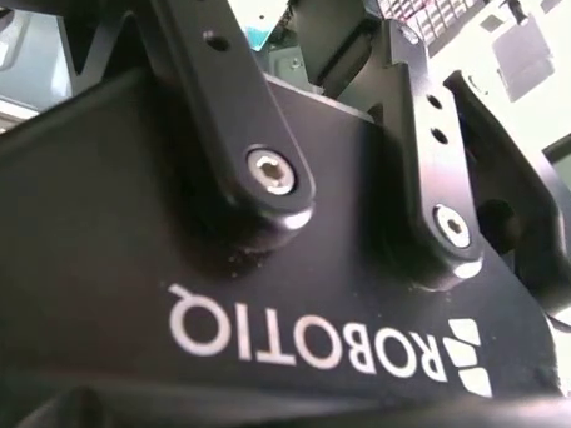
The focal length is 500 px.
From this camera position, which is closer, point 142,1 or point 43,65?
point 142,1

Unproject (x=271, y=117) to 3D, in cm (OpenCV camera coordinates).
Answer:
(-0.2, -1.6, 8.1)

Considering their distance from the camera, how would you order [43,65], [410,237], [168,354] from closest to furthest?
[168,354] < [410,237] < [43,65]

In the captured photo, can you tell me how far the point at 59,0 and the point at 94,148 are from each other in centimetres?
6.3

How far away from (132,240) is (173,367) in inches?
0.69

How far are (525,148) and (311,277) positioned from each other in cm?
8.1

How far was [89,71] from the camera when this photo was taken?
0.11 metres

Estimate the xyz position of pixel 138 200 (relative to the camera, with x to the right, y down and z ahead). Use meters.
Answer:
(-0.021, -0.002, 0.069)

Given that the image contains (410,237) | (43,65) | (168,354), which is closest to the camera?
(168,354)

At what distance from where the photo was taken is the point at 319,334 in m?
0.07

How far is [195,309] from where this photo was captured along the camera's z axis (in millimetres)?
65

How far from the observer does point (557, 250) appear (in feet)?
0.36

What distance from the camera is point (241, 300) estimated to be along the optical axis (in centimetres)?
6.9

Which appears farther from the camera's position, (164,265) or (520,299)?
(520,299)

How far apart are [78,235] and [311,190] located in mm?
34

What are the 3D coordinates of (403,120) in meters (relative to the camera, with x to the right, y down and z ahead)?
(0.024, -0.019, 0.104)

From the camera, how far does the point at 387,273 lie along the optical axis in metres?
0.09

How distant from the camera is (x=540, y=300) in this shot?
11.0 centimetres

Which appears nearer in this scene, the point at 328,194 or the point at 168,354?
the point at 168,354

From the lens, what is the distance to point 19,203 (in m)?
0.06

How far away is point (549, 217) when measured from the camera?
118 millimetres

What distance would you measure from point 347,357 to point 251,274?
1.9cm
